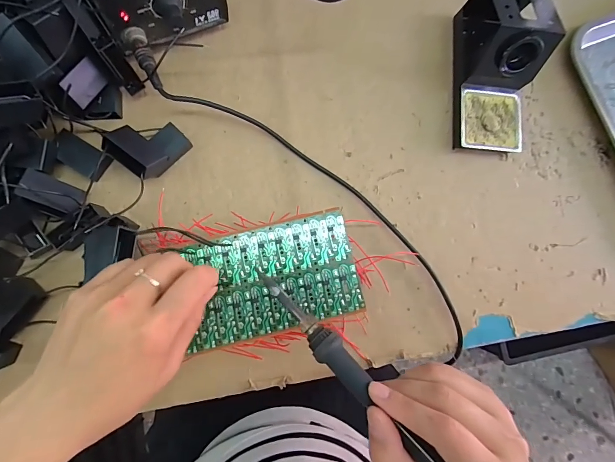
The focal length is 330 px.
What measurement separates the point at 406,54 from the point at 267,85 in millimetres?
168

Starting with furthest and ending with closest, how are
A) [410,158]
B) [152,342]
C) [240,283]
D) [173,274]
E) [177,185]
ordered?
[410,158] → [177,185] → [240,283] → [173,274] → [152,342]

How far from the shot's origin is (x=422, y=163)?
372 mm

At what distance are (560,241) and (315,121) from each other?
0.307 m

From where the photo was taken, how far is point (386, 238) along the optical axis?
1.165 feet

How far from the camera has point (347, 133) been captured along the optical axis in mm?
363

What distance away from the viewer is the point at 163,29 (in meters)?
0.306

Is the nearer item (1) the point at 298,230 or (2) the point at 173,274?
(2) the point at 173,274

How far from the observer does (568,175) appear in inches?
15.67

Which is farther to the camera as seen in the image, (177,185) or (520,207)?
(520,207)

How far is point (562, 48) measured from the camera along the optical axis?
399 mm

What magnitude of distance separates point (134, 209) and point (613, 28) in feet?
1.948

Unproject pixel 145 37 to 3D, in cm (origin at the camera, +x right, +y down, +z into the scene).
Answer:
(-15.6, -18.6, 30.0)

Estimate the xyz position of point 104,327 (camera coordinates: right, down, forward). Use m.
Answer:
(-0.114, 0.054, 0.179)

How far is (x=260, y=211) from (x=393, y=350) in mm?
199

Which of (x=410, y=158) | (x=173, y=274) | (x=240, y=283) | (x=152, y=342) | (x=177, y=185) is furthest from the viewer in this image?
(x=410, y=158)

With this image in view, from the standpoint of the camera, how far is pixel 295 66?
35.2cm

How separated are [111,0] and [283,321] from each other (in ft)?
1.008

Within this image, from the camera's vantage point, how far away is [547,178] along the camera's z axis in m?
0.393

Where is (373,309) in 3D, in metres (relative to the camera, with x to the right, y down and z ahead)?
(0.069, 0.082, 0.354)

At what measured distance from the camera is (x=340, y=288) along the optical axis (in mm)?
294

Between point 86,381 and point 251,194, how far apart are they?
21.1 centimetres

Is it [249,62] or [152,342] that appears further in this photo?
[249,62]
